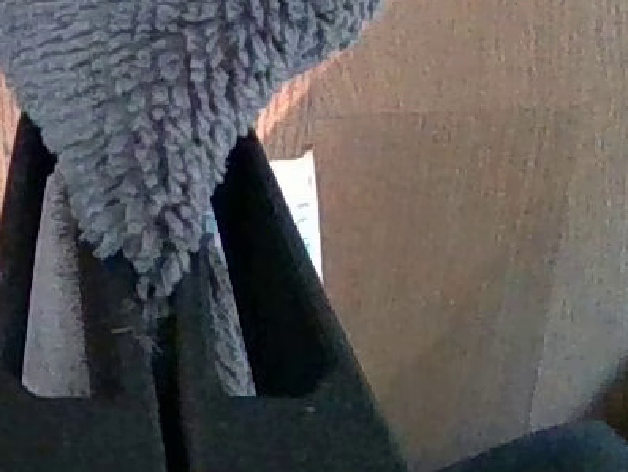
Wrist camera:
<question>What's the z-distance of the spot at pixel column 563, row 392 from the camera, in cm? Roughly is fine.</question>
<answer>62 centimetres</answer>
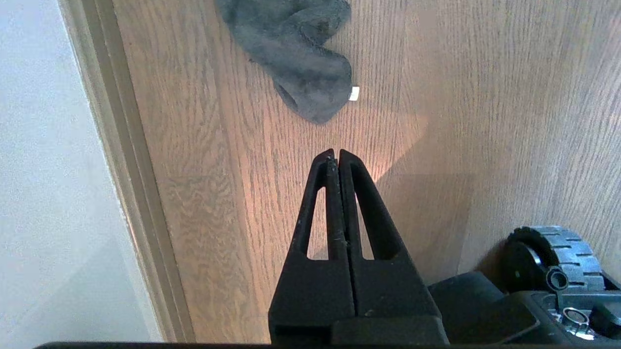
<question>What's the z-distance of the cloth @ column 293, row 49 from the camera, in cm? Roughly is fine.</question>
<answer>39 centimetres</answer>
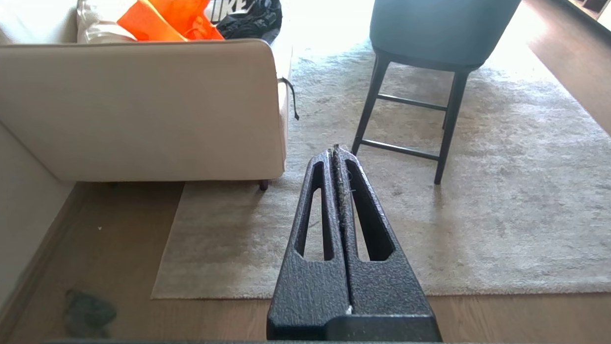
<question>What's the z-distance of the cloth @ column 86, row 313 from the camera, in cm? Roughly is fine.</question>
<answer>101 centimetres</answer>
